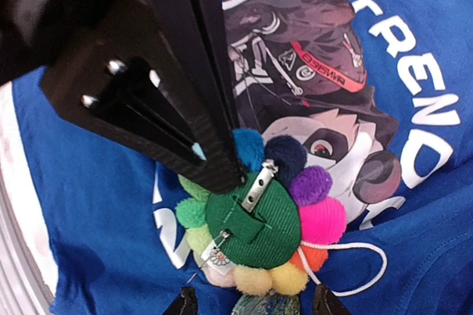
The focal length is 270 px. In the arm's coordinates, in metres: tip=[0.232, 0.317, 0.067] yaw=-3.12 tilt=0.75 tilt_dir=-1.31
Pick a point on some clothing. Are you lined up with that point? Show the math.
Clothing: pixel (409, 146)
Spot straight below the gripper: (260, 292)
Gap right in the image ≈ 0.078 m
Gap up in the image ≈ 0.065 m
Image right, in the arm's axes = (cos(yaw), sin(yaw)) = (cos(-3.12), sin(-3.12)) = (-1.000, -0.022)
Image up, in the arm's axes = (-sin(yaw), cos(yaw)) = (0.022, -1.000)
Move = gap right × image right + gap up × image up = 0.078 × (-1.000, -0.022) + 0.065 × (0.022, -1.000) = (-0.077, -0.067) m
Goal = tip + move = (0.232, 0.317) + (-0.077, -0.067) = (0.155, 0.250) m
Distance to move = √((-0.077)² + (-0.067)²) = 0.102 m
Lined up (within 0.02 m)? 0.102 ≥ 0.02, so no
